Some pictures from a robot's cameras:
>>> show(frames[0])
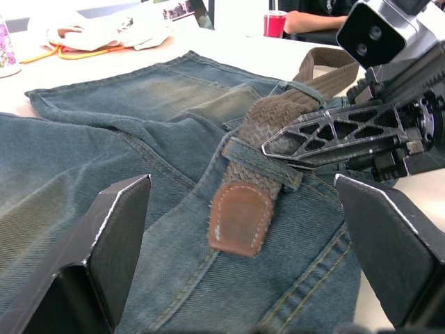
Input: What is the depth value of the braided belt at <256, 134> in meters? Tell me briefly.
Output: About 0.167 metres from the camera.
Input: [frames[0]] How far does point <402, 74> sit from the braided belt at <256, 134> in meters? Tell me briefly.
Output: Close to 0.088 metres.
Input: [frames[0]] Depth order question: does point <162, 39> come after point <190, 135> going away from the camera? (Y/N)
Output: Y
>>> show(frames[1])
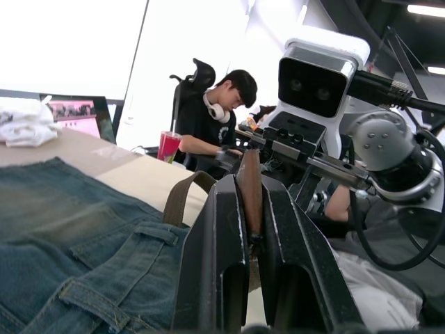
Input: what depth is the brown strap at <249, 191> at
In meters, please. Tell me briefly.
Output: Roughly 0.077 metres from the viewpoint.
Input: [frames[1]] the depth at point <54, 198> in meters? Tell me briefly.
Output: 0.369 metres or so.
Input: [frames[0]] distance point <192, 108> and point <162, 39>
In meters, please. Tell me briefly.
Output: About 0.334 metres apart.
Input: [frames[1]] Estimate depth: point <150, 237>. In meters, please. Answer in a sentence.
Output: The camera is 0.338 metres from point <150, 237>.
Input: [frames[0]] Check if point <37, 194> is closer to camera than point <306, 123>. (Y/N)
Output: N
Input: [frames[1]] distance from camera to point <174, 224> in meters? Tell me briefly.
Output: Roughly 0.385 metres from the viewpoint.
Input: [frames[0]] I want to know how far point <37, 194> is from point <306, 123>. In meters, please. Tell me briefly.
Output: ~0.194 metres
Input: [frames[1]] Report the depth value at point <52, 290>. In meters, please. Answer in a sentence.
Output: That's 0.224 metres.
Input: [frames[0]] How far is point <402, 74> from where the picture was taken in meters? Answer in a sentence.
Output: I'd say 0.151 metres.
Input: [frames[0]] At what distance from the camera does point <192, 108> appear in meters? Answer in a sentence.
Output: That's 0.297 metres.
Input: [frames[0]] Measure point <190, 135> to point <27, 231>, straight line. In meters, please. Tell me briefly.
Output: Somewhere around 0.141 metres.
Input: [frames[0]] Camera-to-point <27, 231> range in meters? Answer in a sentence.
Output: Point <27, 231> sits about 0.174 metres away.
